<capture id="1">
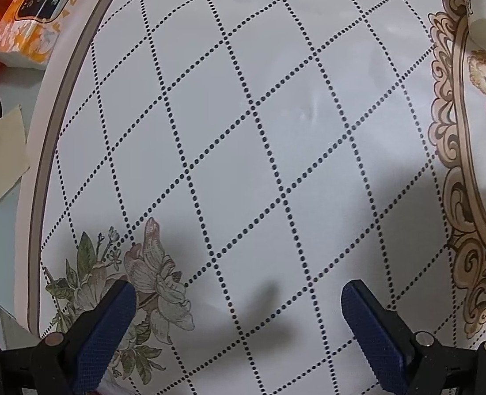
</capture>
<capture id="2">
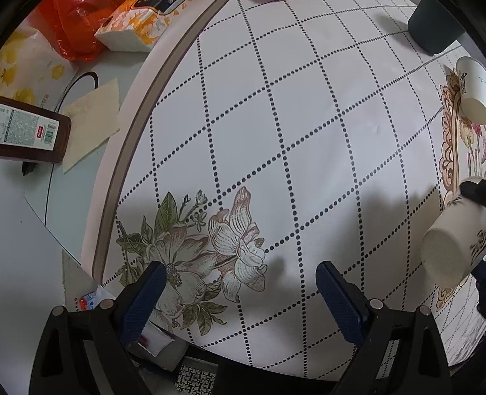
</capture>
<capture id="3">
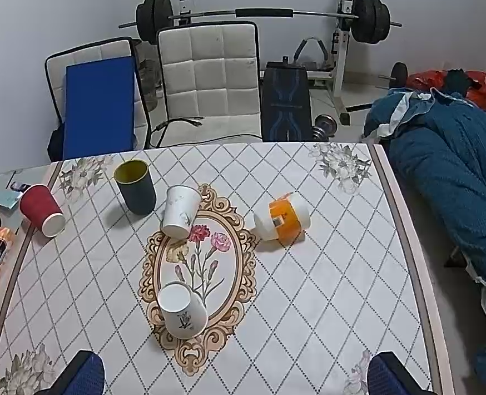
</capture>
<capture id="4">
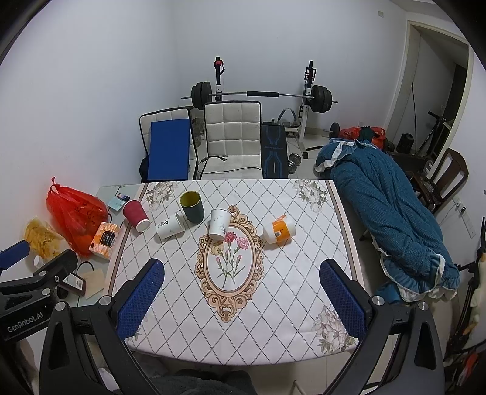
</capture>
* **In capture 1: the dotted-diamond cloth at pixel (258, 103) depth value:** 0.18 meters
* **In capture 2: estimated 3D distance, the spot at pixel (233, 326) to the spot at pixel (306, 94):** 0.22 meters
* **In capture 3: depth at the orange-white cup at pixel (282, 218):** 0.62 meters
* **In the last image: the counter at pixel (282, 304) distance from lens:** 0.49 meters
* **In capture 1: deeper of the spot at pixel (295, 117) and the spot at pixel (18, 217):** The spot at pixel (18, 217)
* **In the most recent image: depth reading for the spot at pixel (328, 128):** 2.36 meters
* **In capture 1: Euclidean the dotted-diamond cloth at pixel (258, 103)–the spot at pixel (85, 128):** 0.14 meters
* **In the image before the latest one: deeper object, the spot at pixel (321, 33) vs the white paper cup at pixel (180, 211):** The spot at pixel (321, 33)
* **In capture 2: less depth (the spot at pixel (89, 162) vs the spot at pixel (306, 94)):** The spot at pixel (306, 94)
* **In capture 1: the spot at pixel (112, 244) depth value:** 0.19 meters
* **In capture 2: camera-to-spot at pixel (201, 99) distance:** 0.16 meters
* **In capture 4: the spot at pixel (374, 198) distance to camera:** 1.17 meters
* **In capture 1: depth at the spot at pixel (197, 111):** 0.19 meters
